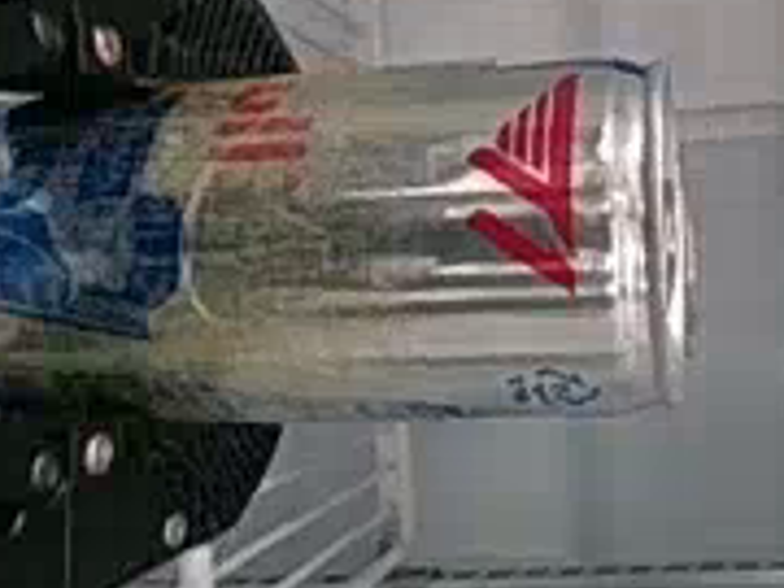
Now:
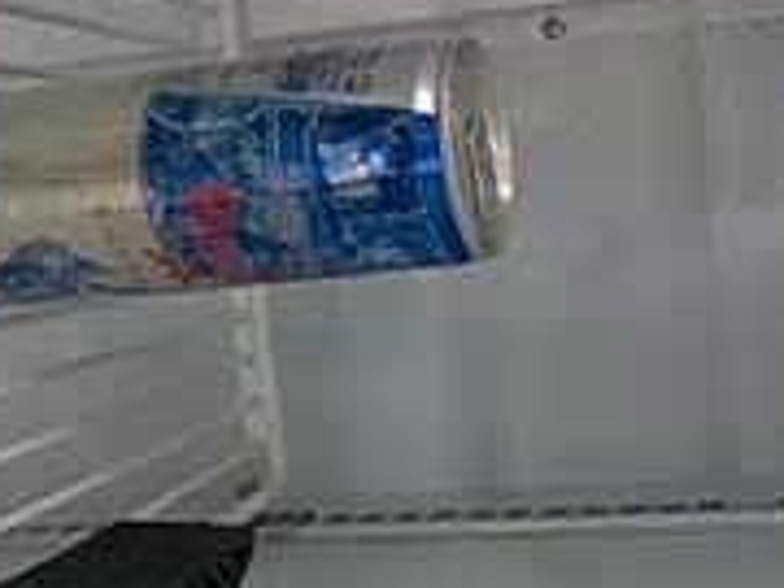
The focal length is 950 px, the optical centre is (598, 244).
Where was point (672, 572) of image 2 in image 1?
out of view
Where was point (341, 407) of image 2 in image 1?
[459, 472]
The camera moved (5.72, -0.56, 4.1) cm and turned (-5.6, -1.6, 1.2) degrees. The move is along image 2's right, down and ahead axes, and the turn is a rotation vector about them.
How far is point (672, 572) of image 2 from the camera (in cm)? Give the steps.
Same point in image 1: out of view, so can't triangulate
Depth by eye ~ 29.5 cm
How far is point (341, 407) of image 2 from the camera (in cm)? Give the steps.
Same point in image 1: (459, 472)
Lens distortion: small
Without the rotation = (459, 472) rotated by (5.6, 1.6, -1.2) degrees = (492, 378)
Parallax in x = 492 - 341 = 151 px
Pixels from centre = 492 - 598 = -106 px
Depth = (focal length * move right - pixels from centre * move ahead) / parallax = (950 * 5.72 - (-106) * 4.1) / 151 = (5434 - (-434.6)) / 151 = 5868.6 / 151 = 38.9 cm
